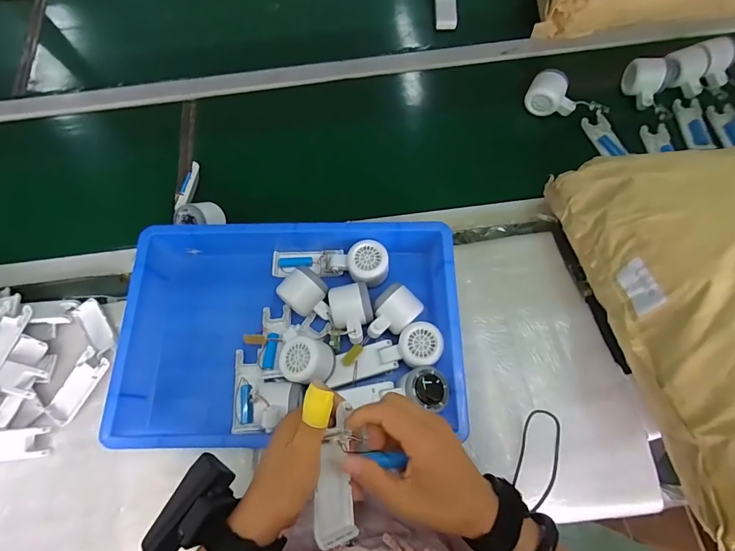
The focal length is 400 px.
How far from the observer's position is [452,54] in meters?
0.761

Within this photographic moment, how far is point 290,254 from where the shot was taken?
0.603 meters

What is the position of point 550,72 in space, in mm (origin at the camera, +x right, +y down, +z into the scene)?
(313, -346, 675)

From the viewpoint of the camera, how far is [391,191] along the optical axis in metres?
0.863

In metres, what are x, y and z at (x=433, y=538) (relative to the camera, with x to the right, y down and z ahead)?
(0.064, 0.254, 0.381)

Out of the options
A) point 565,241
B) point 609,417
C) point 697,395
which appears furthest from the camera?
point 565,241

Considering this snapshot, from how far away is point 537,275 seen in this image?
58.4cm

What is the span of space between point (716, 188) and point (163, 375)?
0.694m

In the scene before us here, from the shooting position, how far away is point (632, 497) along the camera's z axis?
477mm

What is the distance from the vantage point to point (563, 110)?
0.677 metres

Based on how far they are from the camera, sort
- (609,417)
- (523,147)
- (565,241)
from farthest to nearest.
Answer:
(523,147), (565,241), (609,417)

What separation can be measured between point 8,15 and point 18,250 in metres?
0.542

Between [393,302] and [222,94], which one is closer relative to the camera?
[393,302]

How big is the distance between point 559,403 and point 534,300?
14.3cm

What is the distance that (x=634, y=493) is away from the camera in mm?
480

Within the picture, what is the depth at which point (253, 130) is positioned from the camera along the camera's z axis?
809 millimetres

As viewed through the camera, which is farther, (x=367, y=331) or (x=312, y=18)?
(x=312, y=18)

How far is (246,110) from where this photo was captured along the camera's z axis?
31.17 inches

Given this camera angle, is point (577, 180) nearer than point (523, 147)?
Yes

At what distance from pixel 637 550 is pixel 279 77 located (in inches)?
55.35

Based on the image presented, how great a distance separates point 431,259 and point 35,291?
60.0cm

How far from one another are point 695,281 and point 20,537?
0.833 m

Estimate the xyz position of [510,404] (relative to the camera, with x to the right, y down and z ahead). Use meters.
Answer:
(0.191, 0.172, 0.527)
